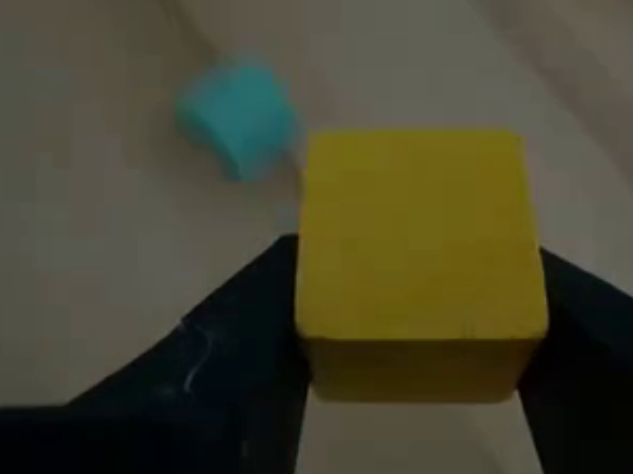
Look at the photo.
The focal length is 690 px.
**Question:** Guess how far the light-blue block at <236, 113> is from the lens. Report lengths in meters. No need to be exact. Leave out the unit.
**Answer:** 0.23

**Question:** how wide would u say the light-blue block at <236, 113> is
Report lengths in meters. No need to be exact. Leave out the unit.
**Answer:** 0.04

